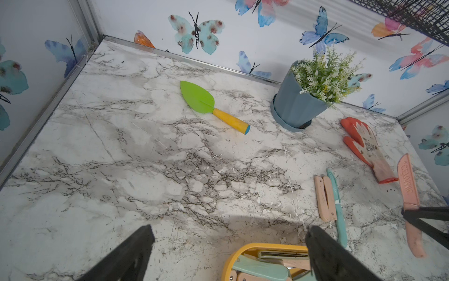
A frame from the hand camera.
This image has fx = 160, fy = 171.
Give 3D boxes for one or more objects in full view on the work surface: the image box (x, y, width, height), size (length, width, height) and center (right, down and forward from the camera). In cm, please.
- green trowel: [180, 81, 70, 53], [20.4, 5.7, 3.2], [-2.7, -7.9, 40.4] cm

